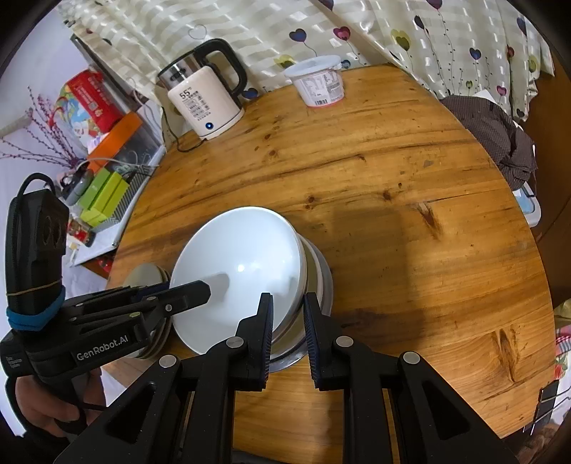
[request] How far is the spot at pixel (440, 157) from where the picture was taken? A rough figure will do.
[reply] 21 cm
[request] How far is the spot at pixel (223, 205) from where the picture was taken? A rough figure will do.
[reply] 33 cm
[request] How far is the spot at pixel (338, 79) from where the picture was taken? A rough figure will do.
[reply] 32 cm
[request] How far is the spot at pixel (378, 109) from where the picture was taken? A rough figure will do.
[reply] 31 cm
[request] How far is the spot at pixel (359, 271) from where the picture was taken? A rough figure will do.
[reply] 19 cm
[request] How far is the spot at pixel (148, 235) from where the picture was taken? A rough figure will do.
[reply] 40 cm
